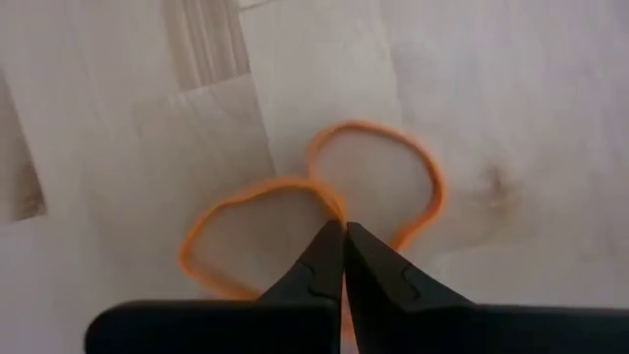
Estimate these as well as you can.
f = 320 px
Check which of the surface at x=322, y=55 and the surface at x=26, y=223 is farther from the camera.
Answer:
the surface at x=26, y=223
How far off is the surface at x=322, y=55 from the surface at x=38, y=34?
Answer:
~10.7 cm
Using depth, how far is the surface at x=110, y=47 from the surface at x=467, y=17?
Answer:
~12.4 cm
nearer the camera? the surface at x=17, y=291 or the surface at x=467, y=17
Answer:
the surface at x=467, y=17
